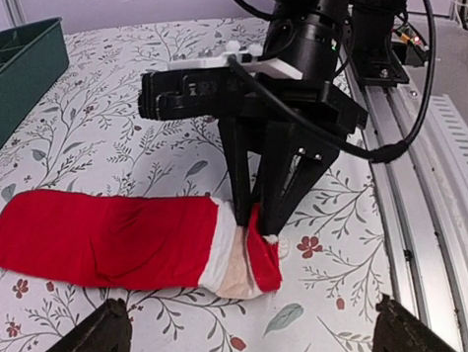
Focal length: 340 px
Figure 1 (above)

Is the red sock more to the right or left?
Left.
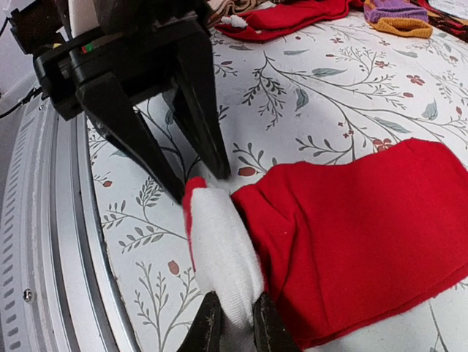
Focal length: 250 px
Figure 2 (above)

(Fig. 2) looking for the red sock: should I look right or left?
Right.
